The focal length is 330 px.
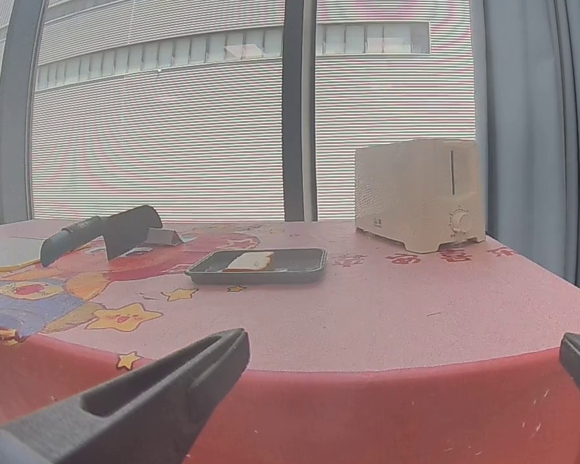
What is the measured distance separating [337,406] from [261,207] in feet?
3.394

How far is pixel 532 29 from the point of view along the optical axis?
61.5cm

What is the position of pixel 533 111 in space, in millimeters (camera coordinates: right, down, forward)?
(619, -305, 668)

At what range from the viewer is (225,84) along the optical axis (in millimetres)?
1156

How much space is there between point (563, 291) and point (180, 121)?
1.282m

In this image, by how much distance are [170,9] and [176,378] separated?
1.481 m

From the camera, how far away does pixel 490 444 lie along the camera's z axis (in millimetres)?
177

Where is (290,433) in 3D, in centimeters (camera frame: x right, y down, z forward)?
(-0.6, 12.6, 20.4)

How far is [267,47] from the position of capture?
108.6cm

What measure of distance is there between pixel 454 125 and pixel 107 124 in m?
1.359

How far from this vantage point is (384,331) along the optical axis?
0.807ft

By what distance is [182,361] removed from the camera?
0.312ft

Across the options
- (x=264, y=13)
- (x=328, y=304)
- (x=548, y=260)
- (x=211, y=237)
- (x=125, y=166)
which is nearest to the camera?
(x=328, y=304)

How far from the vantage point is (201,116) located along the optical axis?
3.955ft

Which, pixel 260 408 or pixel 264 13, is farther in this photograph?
pixel 264 13

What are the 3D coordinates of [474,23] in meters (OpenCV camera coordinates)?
(0.484, -0.582, 0.709)

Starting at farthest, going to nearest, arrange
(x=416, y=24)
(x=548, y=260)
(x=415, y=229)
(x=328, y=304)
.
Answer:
(x=416, y=24) > (x=548, y=260) > (x=415, y=229) > (x=328, y=304)

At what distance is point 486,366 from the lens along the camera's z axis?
0.177 m

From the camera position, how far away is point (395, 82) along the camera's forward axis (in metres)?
0.973

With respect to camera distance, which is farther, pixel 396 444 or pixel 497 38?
pixel 497 38

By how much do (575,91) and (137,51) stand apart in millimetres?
1594

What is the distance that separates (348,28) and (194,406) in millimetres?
1164

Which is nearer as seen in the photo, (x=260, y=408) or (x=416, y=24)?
(x=260, y=408)
